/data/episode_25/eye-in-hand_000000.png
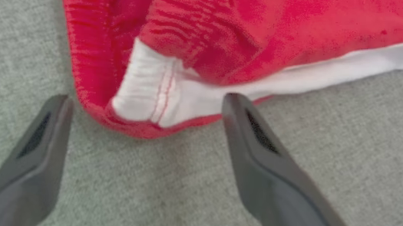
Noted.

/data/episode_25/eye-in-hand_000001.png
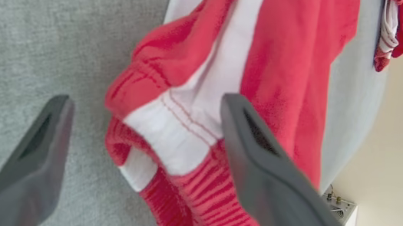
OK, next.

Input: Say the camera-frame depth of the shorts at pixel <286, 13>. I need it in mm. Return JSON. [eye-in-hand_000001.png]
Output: {"answer_mm": 156}
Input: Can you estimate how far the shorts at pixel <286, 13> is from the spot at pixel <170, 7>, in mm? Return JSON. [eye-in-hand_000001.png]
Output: {"answer_mm": 47}
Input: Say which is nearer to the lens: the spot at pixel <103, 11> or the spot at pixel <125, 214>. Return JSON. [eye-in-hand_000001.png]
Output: {"answer": "spot at pixel <103, 11>"}
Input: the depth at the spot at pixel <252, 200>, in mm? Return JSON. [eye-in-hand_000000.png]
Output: {"answer_mm": 88}
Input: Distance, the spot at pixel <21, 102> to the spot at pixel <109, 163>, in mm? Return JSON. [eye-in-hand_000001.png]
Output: {"answer_mm": 48}
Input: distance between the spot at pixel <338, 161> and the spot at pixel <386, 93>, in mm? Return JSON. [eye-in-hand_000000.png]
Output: {"answer_mm": 43}
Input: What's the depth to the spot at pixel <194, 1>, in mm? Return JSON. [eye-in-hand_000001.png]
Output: {"answer_mm": 162}
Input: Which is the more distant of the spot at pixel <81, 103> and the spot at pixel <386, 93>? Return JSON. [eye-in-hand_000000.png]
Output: {"answer": "spot at pixel <386, 93>"}
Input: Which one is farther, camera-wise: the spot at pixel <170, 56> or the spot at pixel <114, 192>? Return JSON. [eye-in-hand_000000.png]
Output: {"answer": "spot at pixel <114, 192>"}
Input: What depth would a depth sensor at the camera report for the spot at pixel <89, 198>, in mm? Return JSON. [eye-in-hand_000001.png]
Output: {"answer_mm": 150}
